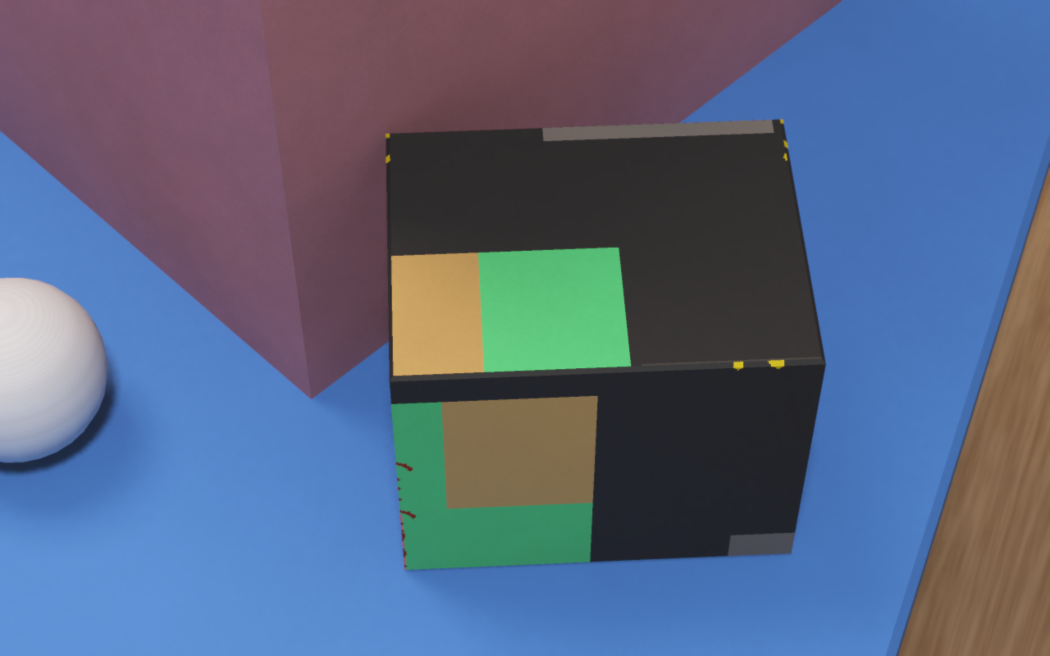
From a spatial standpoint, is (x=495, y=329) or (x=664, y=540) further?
(x=664, y=540)

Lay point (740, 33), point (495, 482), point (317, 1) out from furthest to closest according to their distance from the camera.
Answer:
point (740, 33) > point (495, 482) > point (317, 1)

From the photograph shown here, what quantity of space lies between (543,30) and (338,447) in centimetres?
10.2

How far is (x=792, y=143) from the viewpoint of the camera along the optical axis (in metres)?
0.529

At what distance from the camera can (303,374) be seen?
1.557ft

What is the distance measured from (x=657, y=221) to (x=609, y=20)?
0.075 metres

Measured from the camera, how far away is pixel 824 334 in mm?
492

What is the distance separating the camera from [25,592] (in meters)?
0.449

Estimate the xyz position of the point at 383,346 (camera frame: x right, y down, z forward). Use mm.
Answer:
(-32, 4, 490)

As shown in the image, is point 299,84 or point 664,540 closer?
point 299,84

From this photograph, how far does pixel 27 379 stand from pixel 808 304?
161mm

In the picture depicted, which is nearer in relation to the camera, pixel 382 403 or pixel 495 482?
pixel 495 482

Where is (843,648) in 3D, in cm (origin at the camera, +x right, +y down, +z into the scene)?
(6.6, 6.6, 44.1)

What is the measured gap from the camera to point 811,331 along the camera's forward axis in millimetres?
406

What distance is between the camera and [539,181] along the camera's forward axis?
0.430m

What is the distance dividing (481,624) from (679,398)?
0.071m

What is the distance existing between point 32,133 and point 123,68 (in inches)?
2.91

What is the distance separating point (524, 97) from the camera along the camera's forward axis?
0.472 m

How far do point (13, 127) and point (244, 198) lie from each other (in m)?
0.108

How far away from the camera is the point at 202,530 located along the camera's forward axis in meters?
0.458

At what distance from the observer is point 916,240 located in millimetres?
510

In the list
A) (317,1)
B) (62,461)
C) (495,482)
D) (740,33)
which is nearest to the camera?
(317,1)

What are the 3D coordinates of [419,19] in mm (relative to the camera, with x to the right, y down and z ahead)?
(-21, -62, 425)
